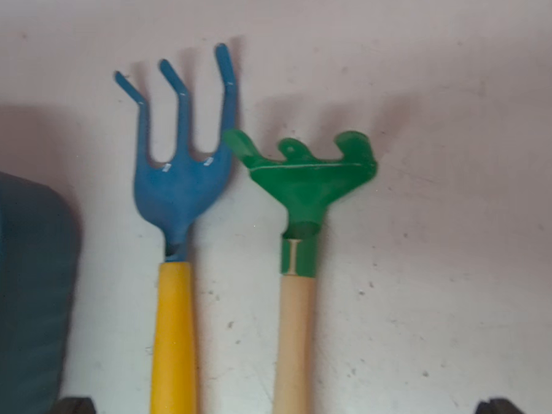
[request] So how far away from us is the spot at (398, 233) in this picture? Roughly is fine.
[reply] 21 centimeters
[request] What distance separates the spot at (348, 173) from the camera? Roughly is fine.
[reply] 21 centimeters
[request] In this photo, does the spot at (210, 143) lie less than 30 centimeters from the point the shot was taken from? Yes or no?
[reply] yes
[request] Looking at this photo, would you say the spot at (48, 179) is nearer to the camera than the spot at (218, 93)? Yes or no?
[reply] no
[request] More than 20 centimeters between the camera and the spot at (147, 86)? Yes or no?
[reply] yes
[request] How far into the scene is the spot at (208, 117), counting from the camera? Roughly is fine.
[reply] 25 centimeters
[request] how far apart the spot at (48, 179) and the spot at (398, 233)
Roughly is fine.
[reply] 24 centimeters
